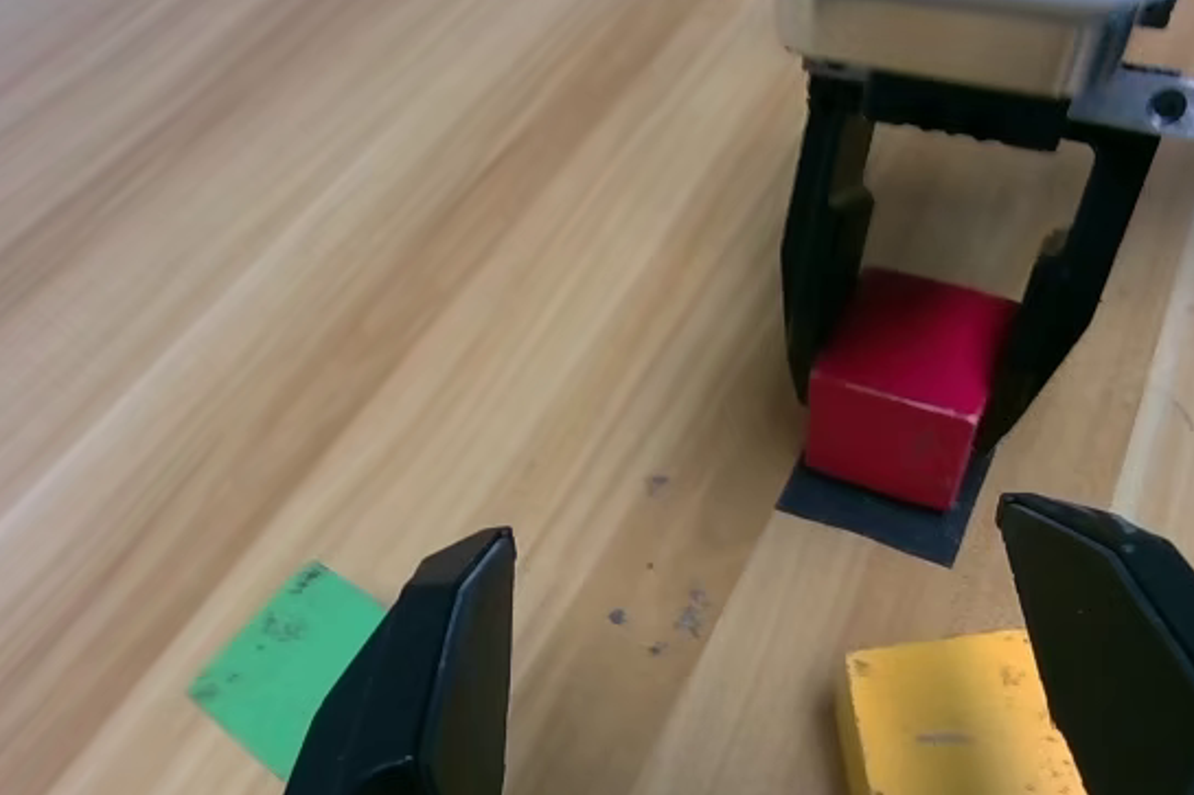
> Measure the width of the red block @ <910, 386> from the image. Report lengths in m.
0.042 m
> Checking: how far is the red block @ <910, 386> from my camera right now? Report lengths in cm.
20.7 cm
